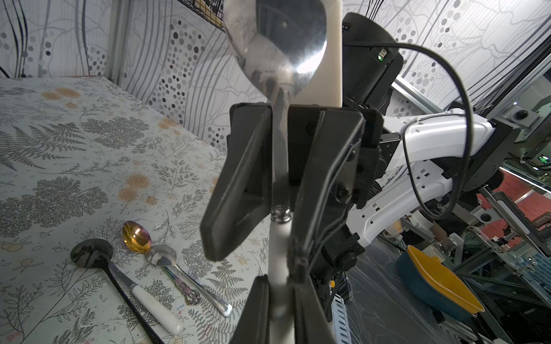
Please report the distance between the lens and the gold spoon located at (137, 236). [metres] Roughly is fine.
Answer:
0.30 metres
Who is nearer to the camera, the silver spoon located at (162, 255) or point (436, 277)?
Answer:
The silver spoon located at (162, 255)
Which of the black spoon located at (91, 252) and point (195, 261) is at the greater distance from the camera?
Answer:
Point (195, 261)
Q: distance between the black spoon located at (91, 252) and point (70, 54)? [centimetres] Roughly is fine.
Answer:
53 centimetres
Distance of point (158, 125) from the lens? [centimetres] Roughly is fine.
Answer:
56 centimetres
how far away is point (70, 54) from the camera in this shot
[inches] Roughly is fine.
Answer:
20 inches
